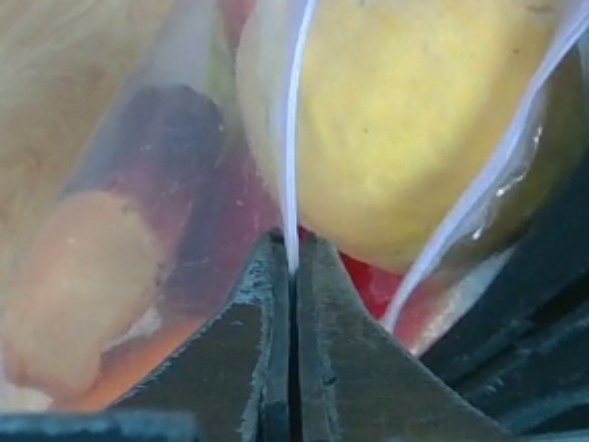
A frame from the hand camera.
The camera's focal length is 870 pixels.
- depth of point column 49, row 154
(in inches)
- Roughly 15.5 in from the viewpoint.
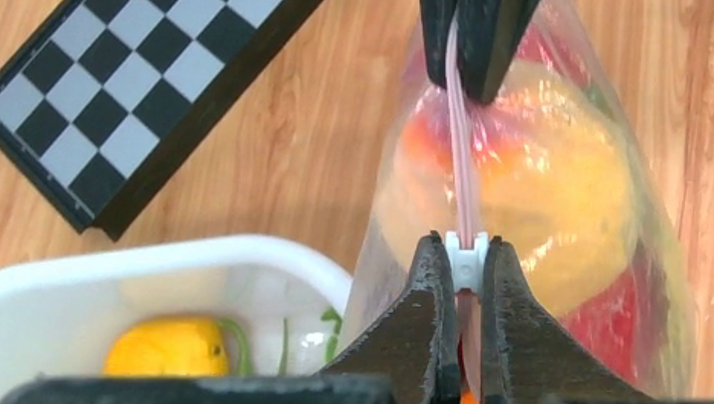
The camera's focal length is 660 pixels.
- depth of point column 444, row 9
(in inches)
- Roughly 5.3 in from the viewpoint.
